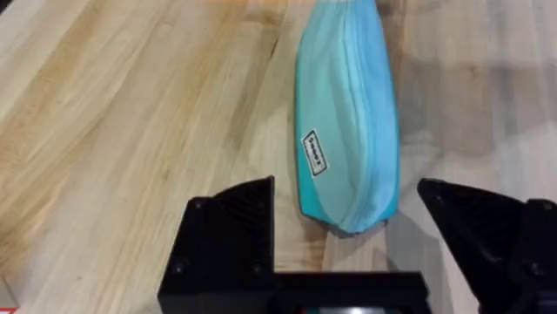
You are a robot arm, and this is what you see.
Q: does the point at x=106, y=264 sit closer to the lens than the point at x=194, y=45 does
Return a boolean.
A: true
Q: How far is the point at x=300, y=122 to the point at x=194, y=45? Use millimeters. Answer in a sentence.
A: That's roughly 170 millimetres.
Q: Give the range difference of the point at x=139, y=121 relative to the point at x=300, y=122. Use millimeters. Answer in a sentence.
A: The gap is 49 millimetres.
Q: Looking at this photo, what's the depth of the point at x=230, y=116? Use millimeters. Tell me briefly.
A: 306 millimetres.
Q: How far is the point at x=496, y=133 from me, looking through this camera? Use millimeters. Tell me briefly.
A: About 300 millimetres from the camera.
